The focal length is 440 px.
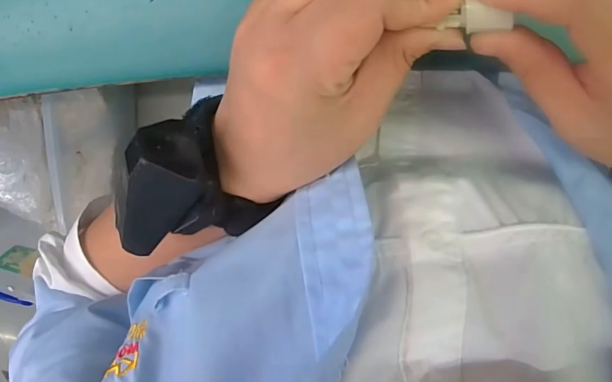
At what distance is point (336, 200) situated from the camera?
0.593 feet

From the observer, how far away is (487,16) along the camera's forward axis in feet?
0.467

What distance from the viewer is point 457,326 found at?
6.43 inches

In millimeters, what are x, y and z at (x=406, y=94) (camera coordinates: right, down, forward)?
(70, -66, 292)

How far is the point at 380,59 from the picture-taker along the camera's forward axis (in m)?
0.158

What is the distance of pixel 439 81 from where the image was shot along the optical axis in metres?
0.296

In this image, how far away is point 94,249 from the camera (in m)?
0.257

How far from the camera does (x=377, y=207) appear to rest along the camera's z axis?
188mm

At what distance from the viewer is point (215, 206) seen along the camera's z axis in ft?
0.608

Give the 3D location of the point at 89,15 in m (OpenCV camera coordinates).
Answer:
(-0.144, -0.114, 0.246)

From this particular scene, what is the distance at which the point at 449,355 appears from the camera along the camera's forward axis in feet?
0.531

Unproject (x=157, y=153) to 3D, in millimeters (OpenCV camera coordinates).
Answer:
(-56, -13, 159)

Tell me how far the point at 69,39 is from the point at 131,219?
15.9 centimetres
